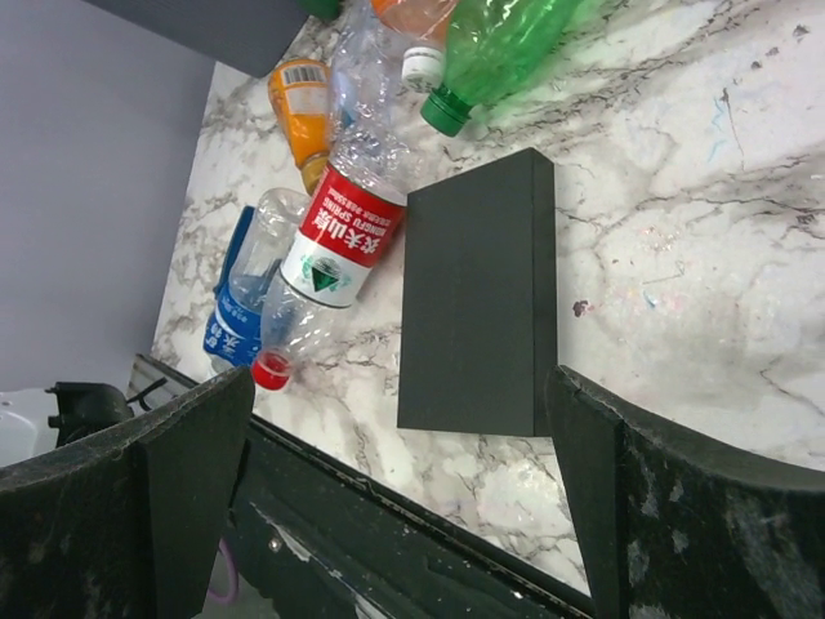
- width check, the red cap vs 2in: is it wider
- No
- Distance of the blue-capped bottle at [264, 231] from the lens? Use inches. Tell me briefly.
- I'd say 15.9in.
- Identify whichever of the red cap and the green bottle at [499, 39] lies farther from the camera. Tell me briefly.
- I'd go with the red cap.
